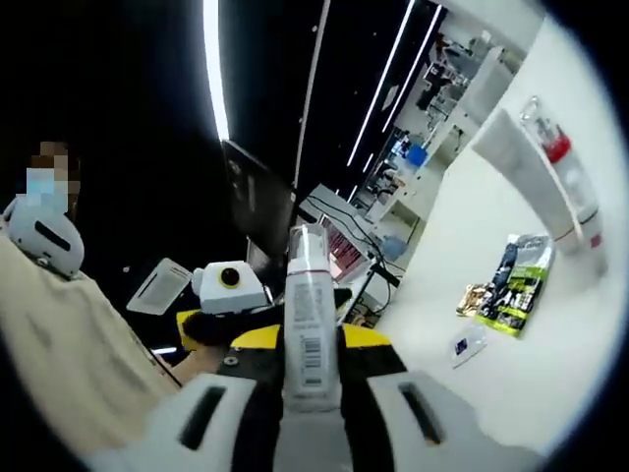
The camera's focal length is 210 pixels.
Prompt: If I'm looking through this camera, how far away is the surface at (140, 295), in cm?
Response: 199.3 centimeters.

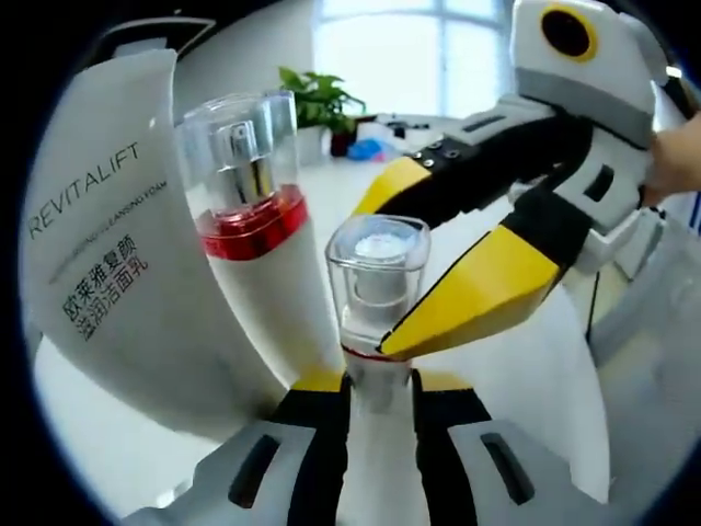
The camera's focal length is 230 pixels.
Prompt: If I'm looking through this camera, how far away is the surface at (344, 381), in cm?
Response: 9.1 centimeters.

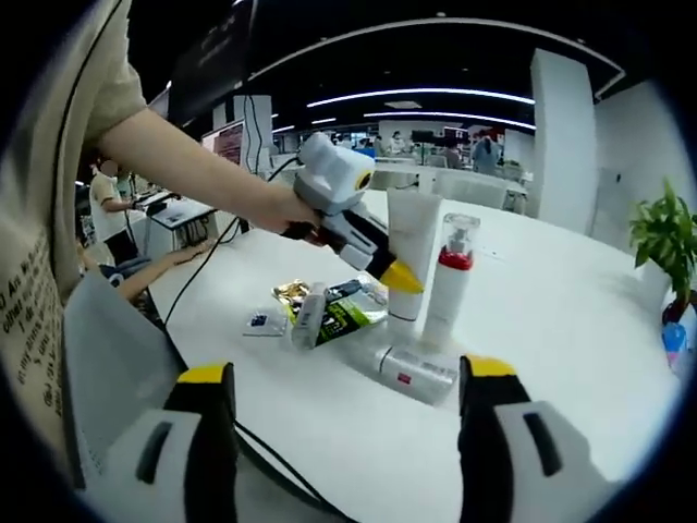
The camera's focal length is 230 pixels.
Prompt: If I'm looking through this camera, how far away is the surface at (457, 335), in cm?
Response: 28.3 centimeters.

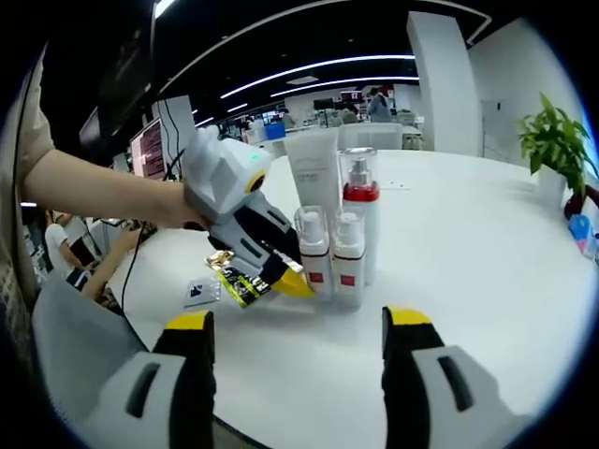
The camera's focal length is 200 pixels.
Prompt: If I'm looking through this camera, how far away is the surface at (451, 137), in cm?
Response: 176.9 centimeters.

